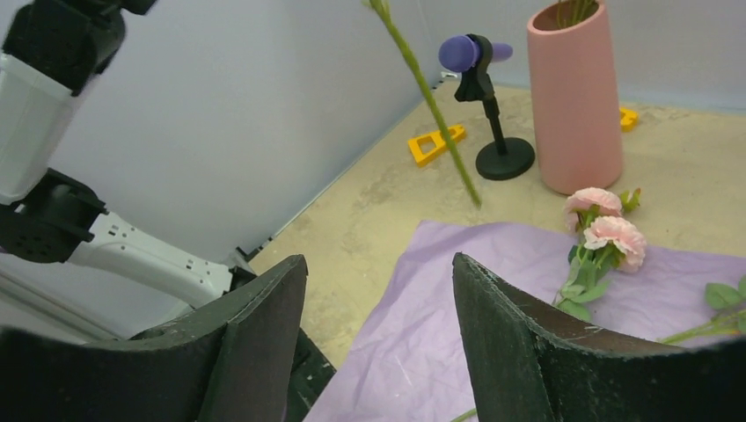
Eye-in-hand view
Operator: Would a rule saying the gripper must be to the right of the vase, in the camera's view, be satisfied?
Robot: no
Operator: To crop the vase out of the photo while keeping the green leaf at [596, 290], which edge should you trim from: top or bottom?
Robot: top
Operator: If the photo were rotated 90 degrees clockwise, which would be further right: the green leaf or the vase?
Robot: the vase
